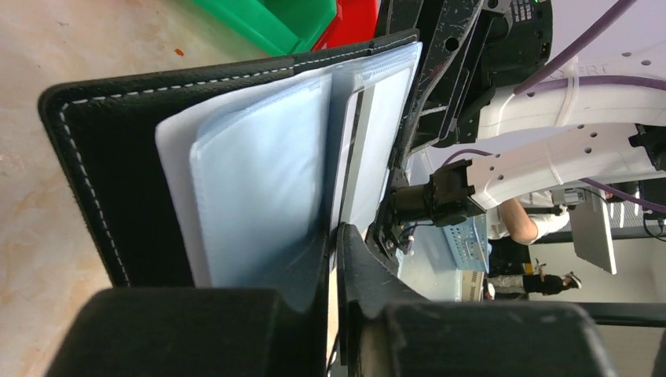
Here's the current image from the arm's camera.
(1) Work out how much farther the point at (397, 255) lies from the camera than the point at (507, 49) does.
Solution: Roughly 30.0 cm
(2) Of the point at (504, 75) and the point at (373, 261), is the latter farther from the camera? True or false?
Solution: False
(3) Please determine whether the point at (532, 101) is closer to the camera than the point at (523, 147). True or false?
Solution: True
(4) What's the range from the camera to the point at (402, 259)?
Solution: Roughly 60.6 cm
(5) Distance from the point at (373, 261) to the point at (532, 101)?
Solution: Roughly 30.1 cm
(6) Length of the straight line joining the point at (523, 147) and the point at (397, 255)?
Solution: Roughly 25.8 cm
